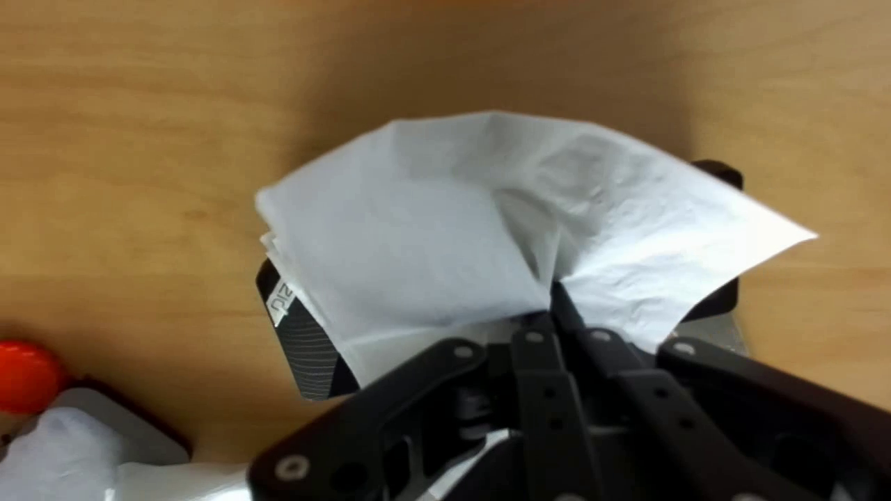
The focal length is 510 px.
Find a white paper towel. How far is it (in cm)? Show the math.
Pixel: (462, 207)
Edges: (276, 265), (764, 206)
Size in the image = √((764 − 276)² + (265 − 206)²) = 492 px
Actual size ≈ 15.2 cm
Distance from the camera = focal length × actual size / size in the image = 510 × 15.2 / 492 = 15.8 cm
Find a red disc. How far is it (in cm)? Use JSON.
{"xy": [32, 373], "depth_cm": 19.1}
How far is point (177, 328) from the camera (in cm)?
19.7
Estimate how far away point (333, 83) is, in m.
0.165
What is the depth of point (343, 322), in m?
0.164
